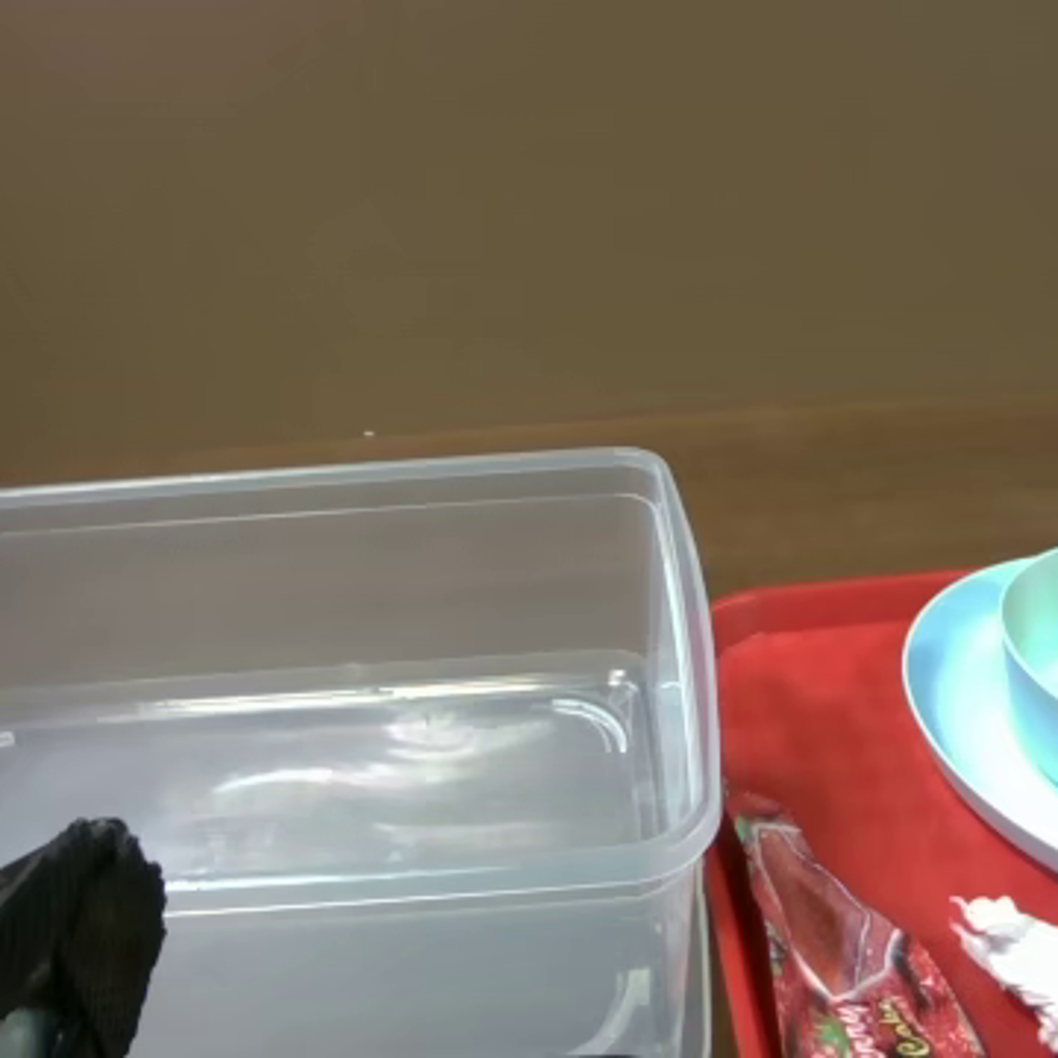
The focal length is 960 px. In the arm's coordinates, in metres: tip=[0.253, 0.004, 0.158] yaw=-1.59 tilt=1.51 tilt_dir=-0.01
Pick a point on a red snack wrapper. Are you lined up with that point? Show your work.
Red snack wrapper: at (865, 997)
Where the gripper would land if lowered straight down: below the picture
Offset right in the picture ≈ 0.058 m
Offset up in the picture ≈ 0.098 m
Picture right, in the arm's axes = (cos(yaw), sin(yaw)) = (cos(-1.59), sin(-1.59)) = (-0.019, -1.000)
Picture up, in the arm's axes = (-sin(yaw), cos(yaw)) = (1.000, -0.019)
Move = offset right * picture right + offset up * picture up = 0.058 * (-0.019, -1.000) + 0.098 * (1.000, -0.019) = (0.097, -0.060) m
Target = tip + move = (0.253, 0.004) + (0.097, -0.060) = (0.350, -0.056) m
Distance to move = sqrt(0.097^2 + (-0.060)^2) = 0.114 m
Lined up (within 0.02 m)? 0.114 >= 0.02, so no
